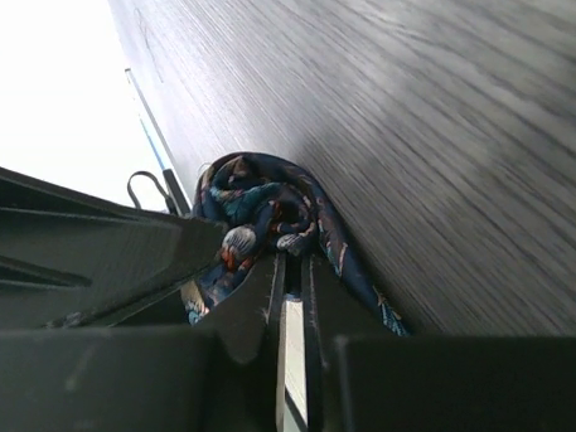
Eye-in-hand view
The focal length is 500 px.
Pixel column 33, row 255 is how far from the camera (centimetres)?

12.7 centimetres, roughly.

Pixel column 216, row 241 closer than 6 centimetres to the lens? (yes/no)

no

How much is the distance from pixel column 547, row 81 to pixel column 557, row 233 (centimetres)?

That's roughly 2.0 centimetres.

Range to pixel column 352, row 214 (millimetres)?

Depth: 127 millimetres.

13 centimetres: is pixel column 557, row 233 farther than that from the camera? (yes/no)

no

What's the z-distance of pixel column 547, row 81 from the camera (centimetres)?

Estimated at 5.7 centimetres.

